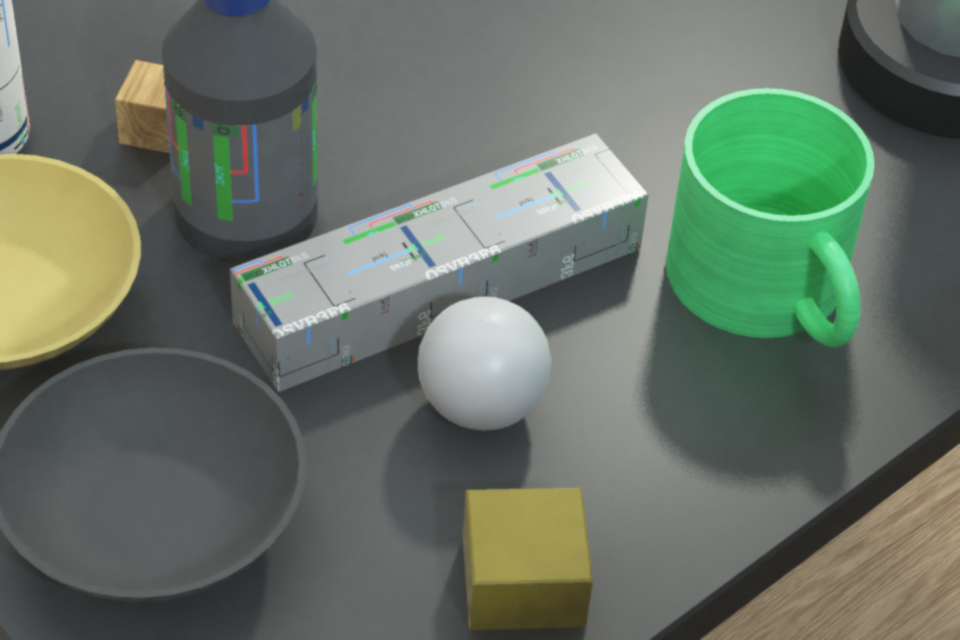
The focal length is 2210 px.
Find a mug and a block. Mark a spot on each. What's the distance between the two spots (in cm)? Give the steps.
Mug: at (766, 252), depth ≈ 95.3 cm
Block: at (526, 558), depth ≈ 86.6 cm
Offset in the image plane ≈ 16.2 cm
Depth offset = 95.3 − 86.6 = 8.7 cm
Distance = √(offset in the image plane² + depth offset²) = √(16.2² + 8.7²) = 18.4 cm
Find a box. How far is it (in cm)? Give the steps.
Position in the image: (435, 259)
Edge pixels: (241, 335), (634, 180)
Size in the image = √((634 − 241)² + (335 − 180)²) = 422 px
True size ≈ 19.2 cm
Depth = focal length × true size ÷ size in the image = 2210 × 19.2 ÷ 422 = 100.5 cm
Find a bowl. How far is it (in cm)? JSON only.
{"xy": [149, 474], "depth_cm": 92.1}
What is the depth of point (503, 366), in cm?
91.1
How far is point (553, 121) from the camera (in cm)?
108.1
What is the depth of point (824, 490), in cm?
93.8
